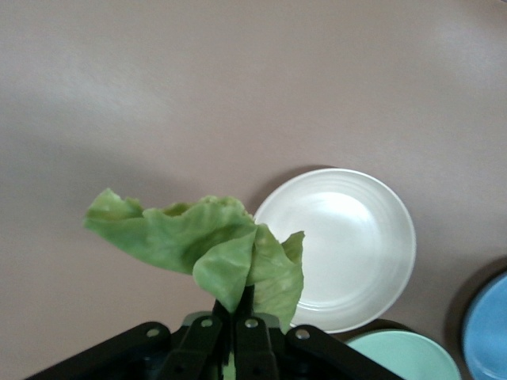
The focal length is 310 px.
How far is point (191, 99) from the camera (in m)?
0.339
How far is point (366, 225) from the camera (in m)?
0.366
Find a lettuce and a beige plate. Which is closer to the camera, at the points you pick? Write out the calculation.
Lettuce: pixel (206, 249), depth ≈ 14.0 cm
Beige plate: pixel (348, 246), depth ≈ 36.9 cm
Depths: 14.0 < 36.9
Closer to the camera: lettuce
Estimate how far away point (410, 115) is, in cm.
35.7
